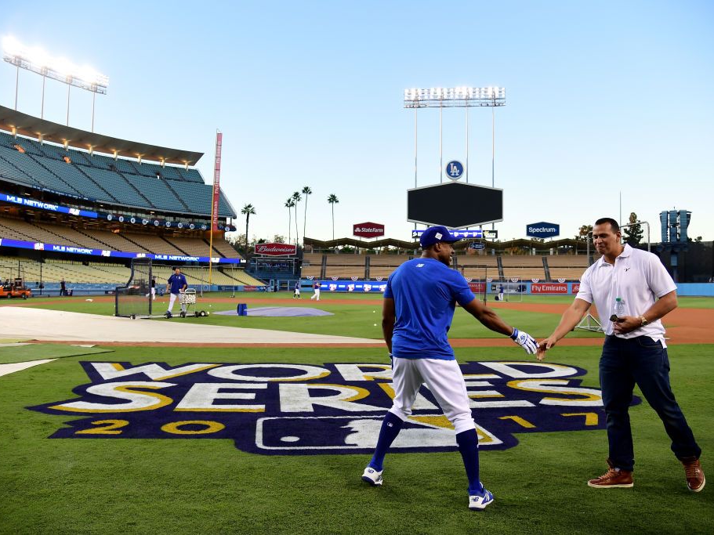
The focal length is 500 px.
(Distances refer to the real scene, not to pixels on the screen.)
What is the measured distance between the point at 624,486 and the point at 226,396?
4838 millimetres

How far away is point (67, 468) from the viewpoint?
4139 mm

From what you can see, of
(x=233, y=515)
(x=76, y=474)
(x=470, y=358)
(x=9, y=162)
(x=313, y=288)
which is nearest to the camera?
(x=233, y=515)

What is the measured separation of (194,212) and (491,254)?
1806 inches

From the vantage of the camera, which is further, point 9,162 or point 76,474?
point 9,162

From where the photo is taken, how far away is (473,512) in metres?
3.45

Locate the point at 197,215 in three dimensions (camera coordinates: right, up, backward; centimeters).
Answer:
(-2355, 761, -7394)

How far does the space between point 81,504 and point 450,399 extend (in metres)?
2.71

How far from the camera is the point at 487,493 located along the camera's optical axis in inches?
141

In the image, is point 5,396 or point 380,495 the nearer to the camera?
point 380,495

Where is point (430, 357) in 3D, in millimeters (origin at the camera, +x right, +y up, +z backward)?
(556, -681, -3796)

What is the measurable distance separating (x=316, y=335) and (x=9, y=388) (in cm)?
883

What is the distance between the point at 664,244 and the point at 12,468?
2790 inches

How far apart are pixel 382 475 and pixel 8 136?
72.6m

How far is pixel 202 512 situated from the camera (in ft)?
11.1

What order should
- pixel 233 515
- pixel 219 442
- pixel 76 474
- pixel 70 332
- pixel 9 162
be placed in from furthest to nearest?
pixel 9 162 → pixel 70 332 → pixel 219 442 → pixel 76 474 → pixel 233 515

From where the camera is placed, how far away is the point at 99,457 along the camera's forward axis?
4437 mm

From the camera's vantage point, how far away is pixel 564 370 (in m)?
9.11

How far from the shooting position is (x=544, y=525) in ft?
10.7

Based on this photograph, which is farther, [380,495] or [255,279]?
[255,279]

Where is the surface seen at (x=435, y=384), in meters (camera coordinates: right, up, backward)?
(0.59, -0.88, -3.78)

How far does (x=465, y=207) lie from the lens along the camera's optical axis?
4621 centimetres

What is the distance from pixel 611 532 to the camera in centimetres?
319
